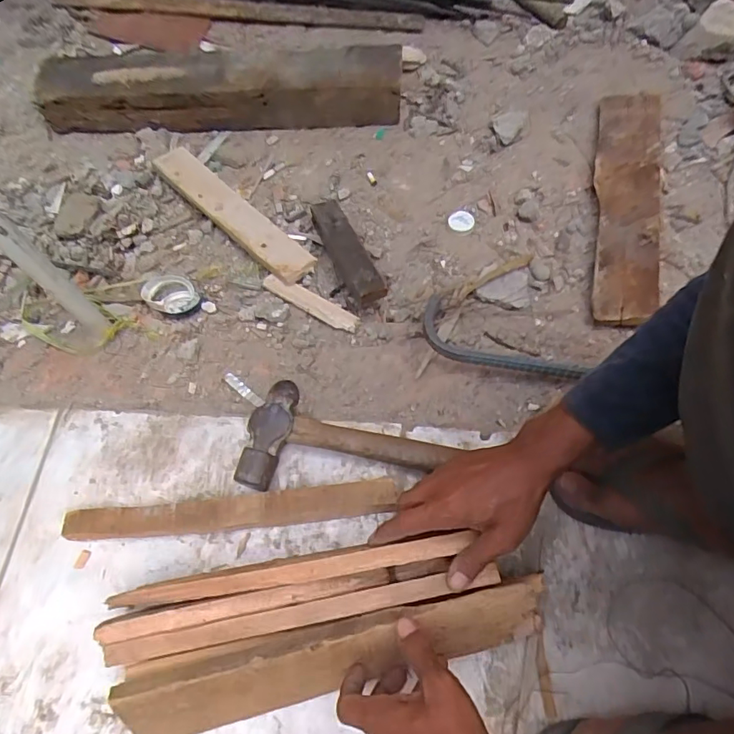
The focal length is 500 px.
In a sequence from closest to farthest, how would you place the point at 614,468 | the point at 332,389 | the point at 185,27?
1. the point at 614,468
2. the point at 332,389
3. the point at 185,27

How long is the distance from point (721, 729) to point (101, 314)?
30.04 inches

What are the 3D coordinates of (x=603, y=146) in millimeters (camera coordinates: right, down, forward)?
(368, -343, 775)

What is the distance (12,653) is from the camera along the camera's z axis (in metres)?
0.474

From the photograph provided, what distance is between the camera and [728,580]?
1.535ft

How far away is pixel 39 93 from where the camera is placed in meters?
0.846

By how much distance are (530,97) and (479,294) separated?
42.0 centimetres

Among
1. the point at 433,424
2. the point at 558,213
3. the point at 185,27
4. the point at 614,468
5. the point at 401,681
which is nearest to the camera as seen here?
the point at 401,681

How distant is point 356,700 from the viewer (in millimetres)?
372

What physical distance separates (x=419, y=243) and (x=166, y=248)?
1.290ft

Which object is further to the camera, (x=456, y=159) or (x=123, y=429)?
(x=456, y=159)

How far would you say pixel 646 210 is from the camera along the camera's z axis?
0.697m

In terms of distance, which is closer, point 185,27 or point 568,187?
point 568,187

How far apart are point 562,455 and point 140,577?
1.379 feet

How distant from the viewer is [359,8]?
3.211ft

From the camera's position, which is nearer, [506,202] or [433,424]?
[433,424]

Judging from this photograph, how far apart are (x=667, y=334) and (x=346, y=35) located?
89.0 centimetres

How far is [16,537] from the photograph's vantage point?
525 mm

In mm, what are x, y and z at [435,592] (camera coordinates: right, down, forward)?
(59, 192, 423)

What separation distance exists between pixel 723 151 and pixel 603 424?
656mm

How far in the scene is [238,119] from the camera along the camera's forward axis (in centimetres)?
86.5

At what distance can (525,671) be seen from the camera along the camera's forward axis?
441mm

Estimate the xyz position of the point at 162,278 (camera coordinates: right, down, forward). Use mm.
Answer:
(-292, -126, 710)
